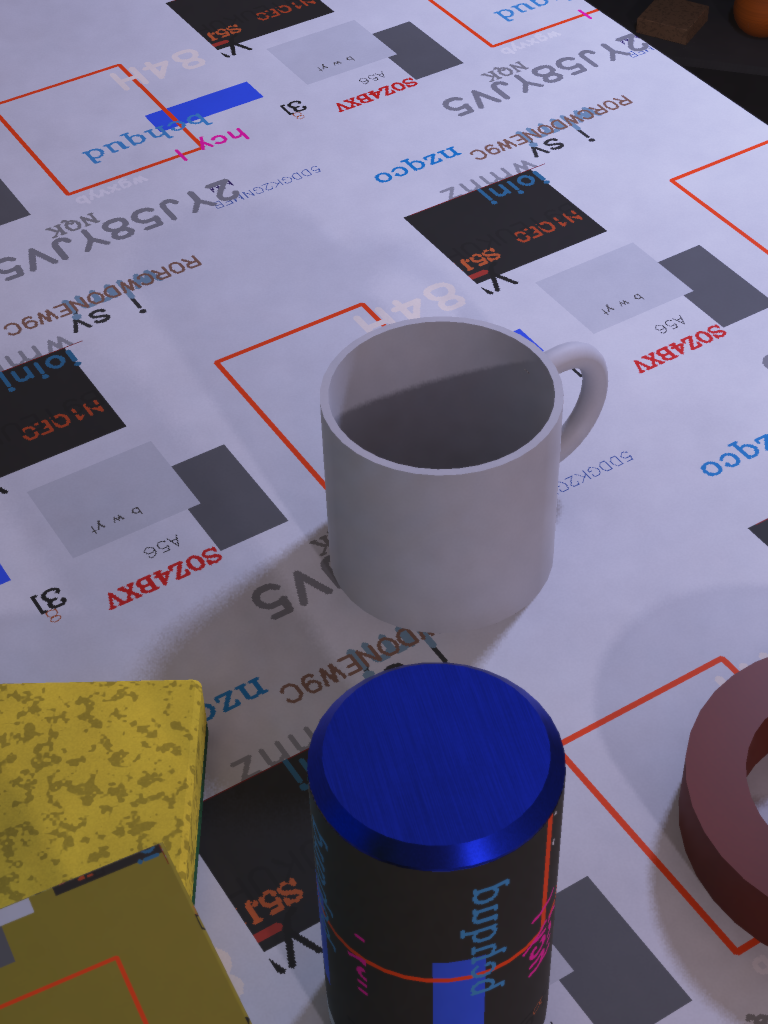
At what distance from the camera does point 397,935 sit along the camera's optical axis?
1.483 feet

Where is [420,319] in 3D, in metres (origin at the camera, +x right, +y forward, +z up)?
(0.013, 0.645, 0.070)

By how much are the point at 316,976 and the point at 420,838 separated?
0.430ft

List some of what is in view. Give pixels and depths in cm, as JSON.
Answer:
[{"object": "mug", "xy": [448, 418], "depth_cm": 67.6}]

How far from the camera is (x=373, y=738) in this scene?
0.452m

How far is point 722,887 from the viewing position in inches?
21.59

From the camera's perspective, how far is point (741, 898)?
0.541 metres

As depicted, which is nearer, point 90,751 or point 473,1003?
point 473,1003

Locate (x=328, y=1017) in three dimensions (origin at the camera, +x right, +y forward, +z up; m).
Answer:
(-0.017, 0.531, -0.152)

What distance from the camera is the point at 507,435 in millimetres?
670

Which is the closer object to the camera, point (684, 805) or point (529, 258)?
point (684, 805)

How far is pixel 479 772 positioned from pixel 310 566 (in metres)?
0.232

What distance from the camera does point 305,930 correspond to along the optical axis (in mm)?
553

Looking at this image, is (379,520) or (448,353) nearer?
(379,520)

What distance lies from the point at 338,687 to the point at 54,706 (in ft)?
0.330

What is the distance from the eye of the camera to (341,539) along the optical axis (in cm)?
63.6

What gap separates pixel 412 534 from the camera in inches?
23.89

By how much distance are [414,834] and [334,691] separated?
0.193 metres
